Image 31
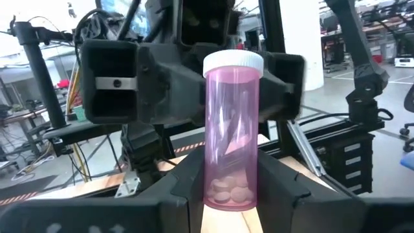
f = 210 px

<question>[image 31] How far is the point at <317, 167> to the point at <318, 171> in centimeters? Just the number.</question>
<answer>0.8</answer>
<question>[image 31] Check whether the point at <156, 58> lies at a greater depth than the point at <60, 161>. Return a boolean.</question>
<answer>false</answer>
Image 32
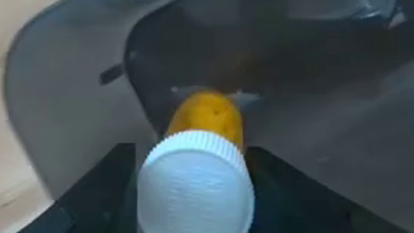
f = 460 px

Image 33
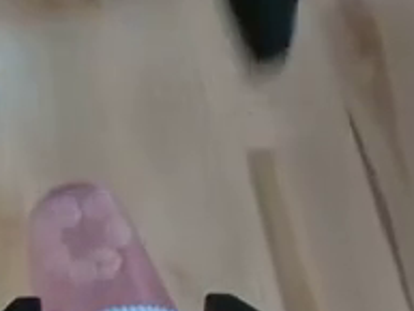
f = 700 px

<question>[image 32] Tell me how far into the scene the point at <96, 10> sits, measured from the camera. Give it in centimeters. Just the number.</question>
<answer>19.7</answer>
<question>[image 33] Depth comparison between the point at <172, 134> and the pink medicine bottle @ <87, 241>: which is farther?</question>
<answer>point at <172, 134></answer>
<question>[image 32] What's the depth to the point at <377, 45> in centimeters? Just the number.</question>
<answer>18.9</answer>
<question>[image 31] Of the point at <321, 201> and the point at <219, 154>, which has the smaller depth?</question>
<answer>point at <321, 201></answer>
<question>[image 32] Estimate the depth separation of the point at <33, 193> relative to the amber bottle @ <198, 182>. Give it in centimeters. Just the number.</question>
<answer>12.8</answer>
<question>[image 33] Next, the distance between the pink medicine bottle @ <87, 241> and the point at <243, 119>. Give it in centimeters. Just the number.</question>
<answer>17.3</answer>
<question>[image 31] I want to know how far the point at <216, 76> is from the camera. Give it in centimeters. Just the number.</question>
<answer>8.8</answer>
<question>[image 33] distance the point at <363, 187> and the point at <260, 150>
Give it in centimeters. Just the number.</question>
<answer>4.0</answer>
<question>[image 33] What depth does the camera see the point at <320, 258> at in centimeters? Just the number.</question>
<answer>26.2</answer>
